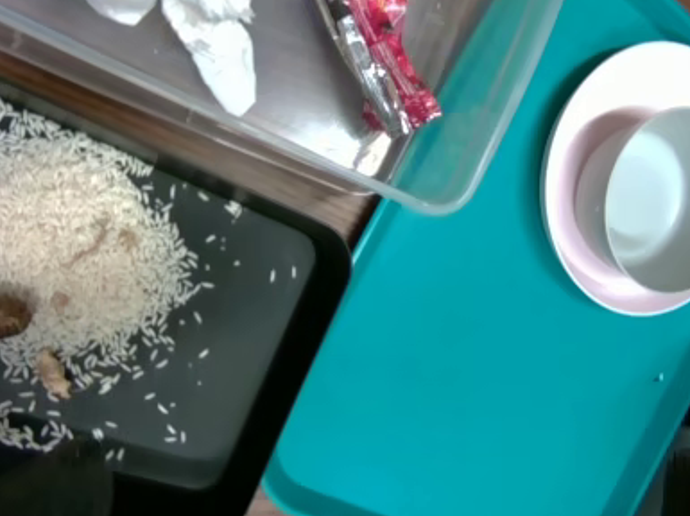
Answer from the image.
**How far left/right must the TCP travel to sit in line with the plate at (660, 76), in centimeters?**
right: 18.4

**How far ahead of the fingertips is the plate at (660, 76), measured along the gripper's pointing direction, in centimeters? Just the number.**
34.0

